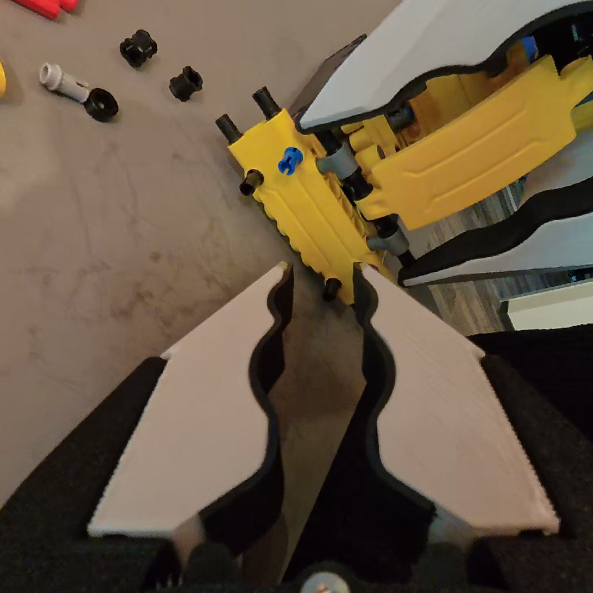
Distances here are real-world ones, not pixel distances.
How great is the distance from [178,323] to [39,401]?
3.9cm

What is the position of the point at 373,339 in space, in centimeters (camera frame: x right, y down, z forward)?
(1.8, 1.0, 10.2)

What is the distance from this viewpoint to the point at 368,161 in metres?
0.14

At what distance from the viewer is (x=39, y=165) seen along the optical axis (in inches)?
4.32

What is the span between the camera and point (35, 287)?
0.10m

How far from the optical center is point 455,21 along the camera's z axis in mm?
97

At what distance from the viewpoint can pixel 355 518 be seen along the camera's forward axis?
148 mm

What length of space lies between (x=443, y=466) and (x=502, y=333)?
21.8cm

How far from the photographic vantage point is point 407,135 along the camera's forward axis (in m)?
0.14

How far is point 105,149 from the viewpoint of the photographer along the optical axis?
124 millimetres

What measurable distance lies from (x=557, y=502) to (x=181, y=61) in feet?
0.52

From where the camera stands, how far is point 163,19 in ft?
0.50

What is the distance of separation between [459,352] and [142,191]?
95mm

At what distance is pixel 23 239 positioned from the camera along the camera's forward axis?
103mm

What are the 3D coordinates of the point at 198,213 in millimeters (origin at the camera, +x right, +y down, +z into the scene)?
(-30, -25, 143)

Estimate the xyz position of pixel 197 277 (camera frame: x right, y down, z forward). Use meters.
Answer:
(-0.029, -0.005, 0.137)
